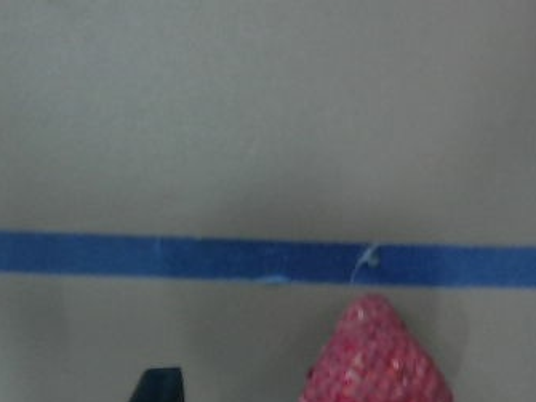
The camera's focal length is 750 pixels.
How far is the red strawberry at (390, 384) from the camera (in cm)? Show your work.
Physical size ≈ 2.8 cm
Opposite edges: (306, 384), (445, 384)
Apparent size = 445 − 306 = 139 px
Depth = focal length × physical size ÷ apparent size = 750 × 2.8 ÷ 139 = 15.1 cm
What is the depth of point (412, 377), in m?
0.149
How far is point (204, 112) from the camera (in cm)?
15.4
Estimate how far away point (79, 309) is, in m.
0.167
